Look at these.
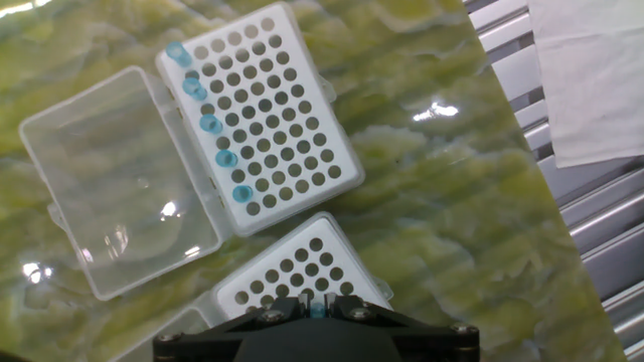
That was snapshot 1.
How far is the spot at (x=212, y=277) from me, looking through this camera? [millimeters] 316
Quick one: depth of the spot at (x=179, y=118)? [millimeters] 290
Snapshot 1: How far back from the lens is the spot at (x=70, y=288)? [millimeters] 310
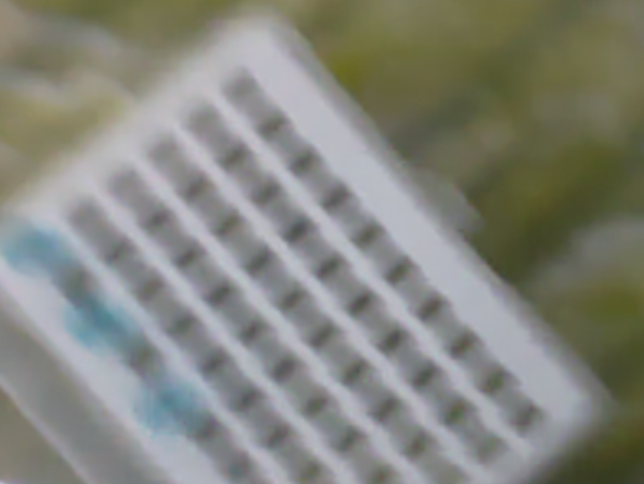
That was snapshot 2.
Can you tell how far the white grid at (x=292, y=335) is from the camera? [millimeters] 318
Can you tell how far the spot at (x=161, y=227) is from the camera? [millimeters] 322
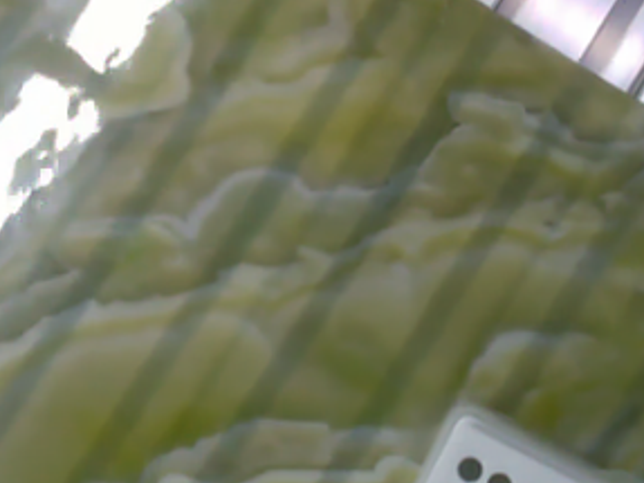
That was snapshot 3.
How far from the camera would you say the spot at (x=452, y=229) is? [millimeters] 381
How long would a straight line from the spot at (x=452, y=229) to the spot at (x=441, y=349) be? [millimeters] 45
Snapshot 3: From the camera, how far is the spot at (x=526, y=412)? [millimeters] 369
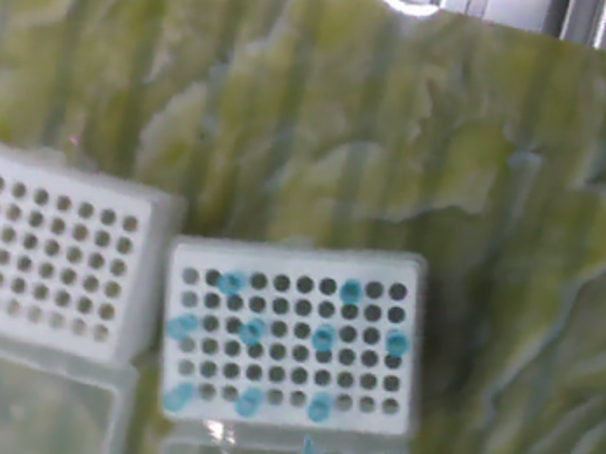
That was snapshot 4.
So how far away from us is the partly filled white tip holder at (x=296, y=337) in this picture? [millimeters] 350
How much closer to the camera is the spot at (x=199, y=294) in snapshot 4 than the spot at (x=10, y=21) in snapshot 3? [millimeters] 63
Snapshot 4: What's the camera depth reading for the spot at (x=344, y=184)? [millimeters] 405
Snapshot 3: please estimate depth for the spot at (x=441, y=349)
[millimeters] 377
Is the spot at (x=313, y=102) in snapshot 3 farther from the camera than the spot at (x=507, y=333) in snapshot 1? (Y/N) Y
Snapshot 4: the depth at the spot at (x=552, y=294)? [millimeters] 399
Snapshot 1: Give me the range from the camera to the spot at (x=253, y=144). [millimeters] 266
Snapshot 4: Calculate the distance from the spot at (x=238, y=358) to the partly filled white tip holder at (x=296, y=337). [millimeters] 28
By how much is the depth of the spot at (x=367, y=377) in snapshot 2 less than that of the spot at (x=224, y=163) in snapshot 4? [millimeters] 91
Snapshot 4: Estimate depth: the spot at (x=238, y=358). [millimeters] 354
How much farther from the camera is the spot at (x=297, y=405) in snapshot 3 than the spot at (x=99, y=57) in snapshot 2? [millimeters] 58
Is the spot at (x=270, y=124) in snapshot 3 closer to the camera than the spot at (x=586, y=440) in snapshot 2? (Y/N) N
